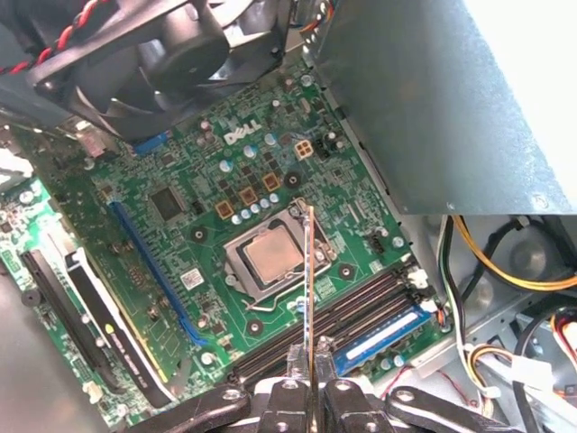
Looking at this photo, what's the depth of the CPU socket at x=271, y=257 in centimetres?
around 24.5 centimeters
Of the surface at x=316, y=229 and the surface at x=540, y=397, which lies nearer to the camera?
the surface at x=540, y=397
In terms of depth, which comes first from the camera: the surface at x=131, y=29 or the surface at x=309, y=49?
the surface at x=131, y=29
The surface at x=101, y=346 vs the surface at x=99, y=84, which is nearer the lens?
the surface at x=99, y=84
In this picture, how far from the camera is the motherboard at x=208, y=172 in centimetres?
around 24.6 centimeters
From the viewpoint of this shot, is the surface at x=32, y=390 under 40 centimeters away?
yes
